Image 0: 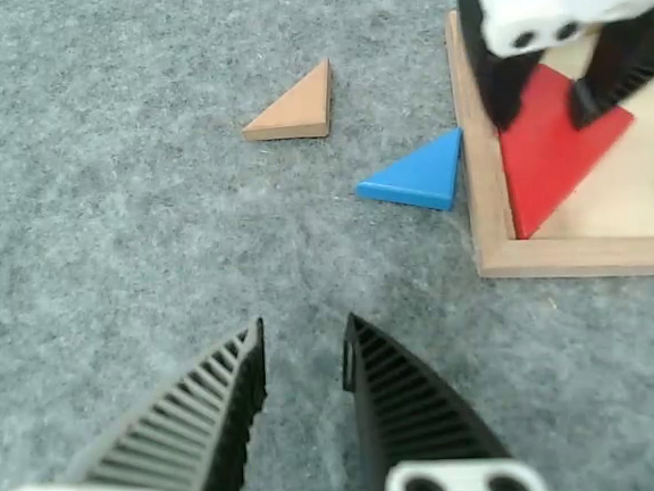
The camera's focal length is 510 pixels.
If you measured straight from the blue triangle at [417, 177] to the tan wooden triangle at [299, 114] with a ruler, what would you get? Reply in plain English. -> Straight-line distance, the blue triangle at [417, 177] to the tan wooden triangle at [299, 114]: 5.4 centimeters.
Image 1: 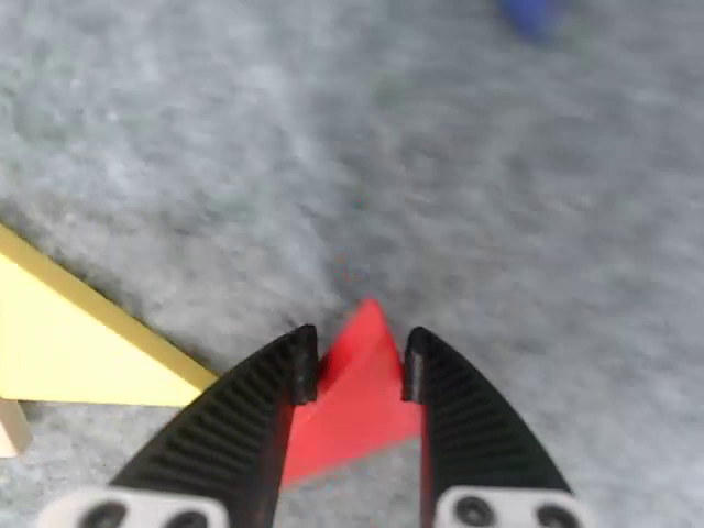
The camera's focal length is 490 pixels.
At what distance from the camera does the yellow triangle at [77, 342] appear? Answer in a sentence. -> Relative to the camera, the yellow triangle at [77, 342] sits at a depth of 13.5 centimeters.
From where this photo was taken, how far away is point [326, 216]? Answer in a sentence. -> Relative to the camera, point [326, 216] sits at a depth of 12.3 centimeters.
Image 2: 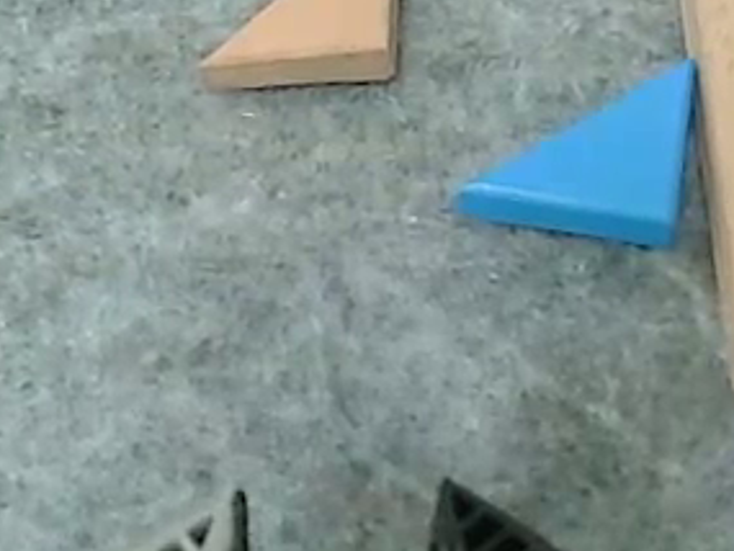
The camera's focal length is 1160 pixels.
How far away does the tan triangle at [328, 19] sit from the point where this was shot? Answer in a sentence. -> The distance between the lens and the tan triangle at [328, 19] is 20.6 centimeters.
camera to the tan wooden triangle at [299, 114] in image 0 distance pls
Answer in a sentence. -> The distance from the camera to the tan wooden triangle at [299, 114] in image 0 is 20.3 centimeters.
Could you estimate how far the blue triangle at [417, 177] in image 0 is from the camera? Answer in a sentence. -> The camera sees the blue triangle at [417, 177] in image 0 at a depth of 18.8 centimeters.
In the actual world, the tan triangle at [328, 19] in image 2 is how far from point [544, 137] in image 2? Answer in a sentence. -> As the crow flies, the tan triangle at [328, 19] in image 2 to point [544, 137] in image 2 is 4.3 centimeters.
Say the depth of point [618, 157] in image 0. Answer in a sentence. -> From the lens, point [618, 157] in image 0 is about 19.3 centimeters away.
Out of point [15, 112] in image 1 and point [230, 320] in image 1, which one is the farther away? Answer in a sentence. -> Of point [15, 112] in image 1 and point [230, 320] in image 1, the one farther from the camera is point [230, 320] in image 1.
